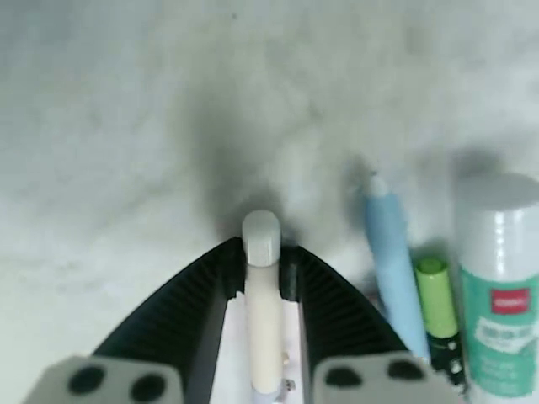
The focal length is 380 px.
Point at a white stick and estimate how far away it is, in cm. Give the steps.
Position in the image: (261, 320)
Opposite edges: (246, 303), (282, 301)
Apparent size = sqrt((282 - 246)^2 + (303 - 301)^2) = 36 px
True size: about 1.3 cm
Depth = focal length * true size / apparent size = 380 * 1.3 / 36 = 13.7 cm
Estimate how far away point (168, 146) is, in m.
0.123
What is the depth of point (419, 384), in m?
0.074
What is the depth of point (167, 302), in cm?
10.1
